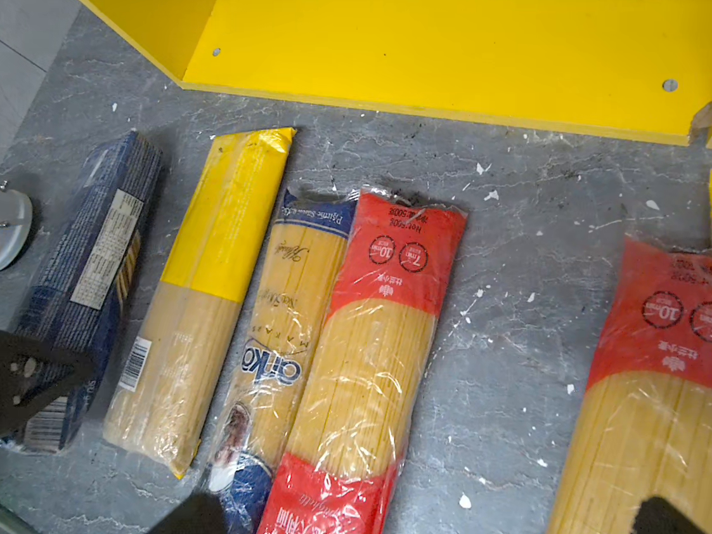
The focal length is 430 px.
- the spot at pixel (47, 321) distance from lens: 15.8 inches
- viewer distance to the spot at pixel (124, 522): 14.9 inches
- distance from camera to the spot at pixel (275, 18): 17.8 inches
